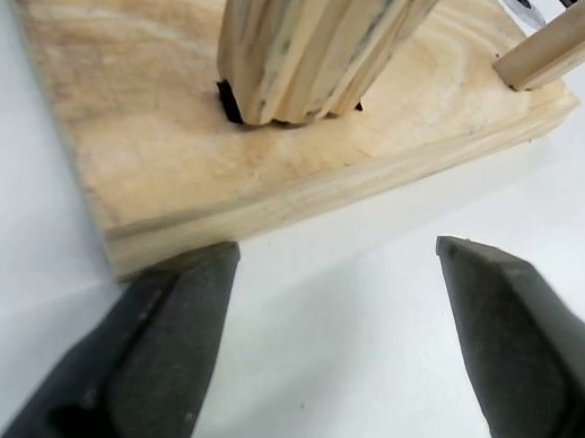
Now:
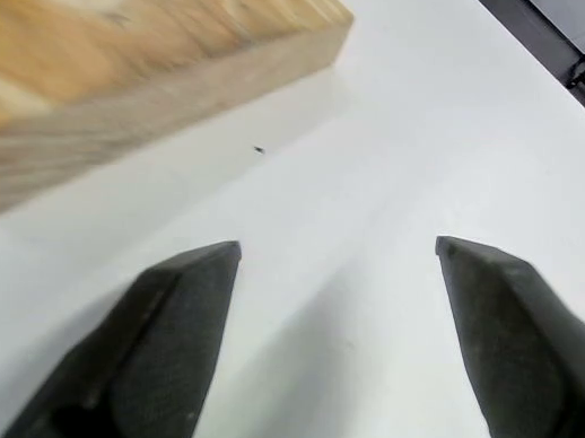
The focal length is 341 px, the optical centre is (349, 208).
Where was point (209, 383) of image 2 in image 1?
on the gripper
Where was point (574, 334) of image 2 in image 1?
on the gripper
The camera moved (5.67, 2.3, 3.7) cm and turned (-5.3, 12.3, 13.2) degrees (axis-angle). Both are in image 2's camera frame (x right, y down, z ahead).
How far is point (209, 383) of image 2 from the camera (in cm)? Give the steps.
Same point in image 1: it moves with the camera, so can't triangulate
Depth by eye ≈ 8.1 cm
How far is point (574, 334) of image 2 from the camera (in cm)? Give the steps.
Same point in image 1: it moves with the camera, so can't triangulate
Depth by eye ≈ 5.8 cm
